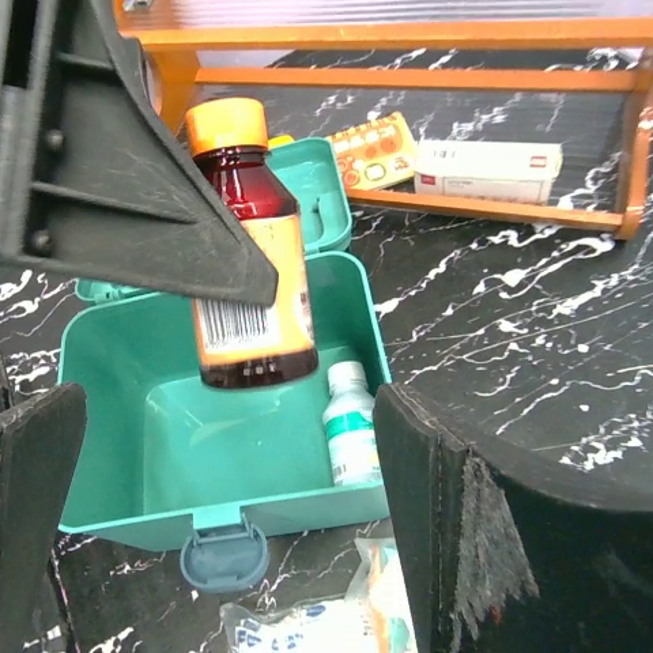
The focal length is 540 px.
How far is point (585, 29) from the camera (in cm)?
34.7
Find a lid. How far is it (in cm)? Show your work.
Position in the image: (348, 373)
Edge pixels: (328, 380), (363, 370)
Size in pixels = √((363 - 328)² + (380 - 370)²) = 36 px
Real size ≈ 2.7 cm
Depth = focal length · real size / size in pixels = 540 · 2.7 / 36 = 40.5 cm
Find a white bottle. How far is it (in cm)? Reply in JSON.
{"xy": [348, 429], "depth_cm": 37.3}
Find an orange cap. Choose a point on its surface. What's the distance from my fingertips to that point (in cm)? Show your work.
Where the fingertips would meet: at (228, 392), depth ≈ 14.9 cm
Orange cap: at (231, 121), depth ≈ 18.1 cm
Ahead = object depth - fingertip depth = 18.1 - 14.9 = 3.2 cm
Right of the fingertips ≈ -0.1 cm
Down from the fingertips ≈ -8.8 cm
Distance = √(ahead² + right² + down²) = √(3.2² + (-0.1)² + (-8.8)²) = 9.4 cm
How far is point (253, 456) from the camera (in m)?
0.427
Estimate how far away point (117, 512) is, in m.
0.388
